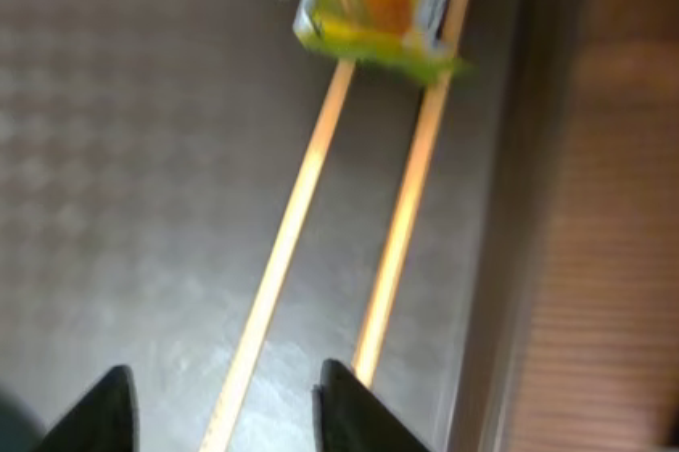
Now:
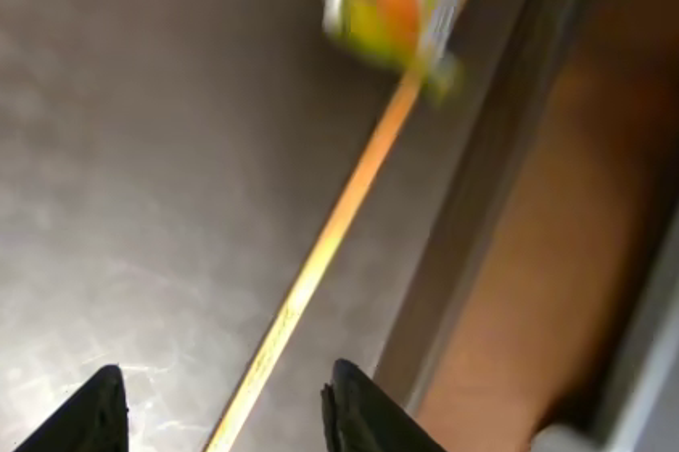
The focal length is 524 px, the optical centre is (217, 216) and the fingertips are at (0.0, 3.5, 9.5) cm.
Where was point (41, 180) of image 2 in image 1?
[99, 277]
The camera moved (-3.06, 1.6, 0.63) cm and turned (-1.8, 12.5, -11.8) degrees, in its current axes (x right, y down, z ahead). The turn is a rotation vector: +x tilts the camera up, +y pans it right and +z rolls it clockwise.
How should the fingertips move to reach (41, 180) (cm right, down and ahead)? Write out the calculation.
Match in image 1: (99, 277)
Lens distortion: small
With the camera's turn undone = (99, 277) rotated by (1.8, -12.5, 11.8) degrees = (-38, 225)
Shift in x = -38 - 41 = -79 px
Pixels from centre = -38 - 217 = -255 px
Depth = (focal length × move right - pixels from centre × move ahead) / shift = (524 × (-3.06) - (-255) × 0.63) / (-79) = (-1603.44 - (-160.65)) / (-79) = -1442.79 / (-79) = 18.3 cm
Right of the camera = (x - centre x) × depth / focal length = (41 - 217) × 18.3 / 524 = -6.1 cm
Down from the camera = (y - centre y) × depth / focal length = (180 - 216) × 18.3 / 524 = -1.3 cm
From the fingertips = (right, down, depth) - fingertips = (-6.1, -1.3, 18.3) - (0.0, 3.5, 9.5) = (-6.1, -4.8, 8.8) cm
Between the fingers? no
